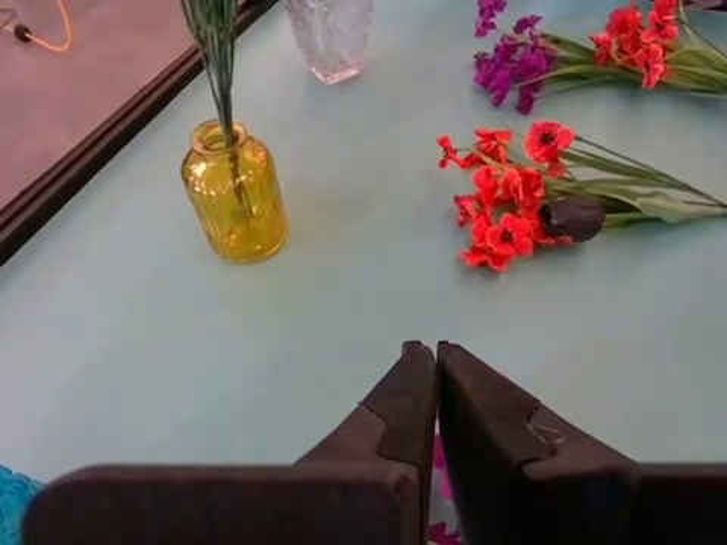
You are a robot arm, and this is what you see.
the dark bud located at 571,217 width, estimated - 4.5 centimetres
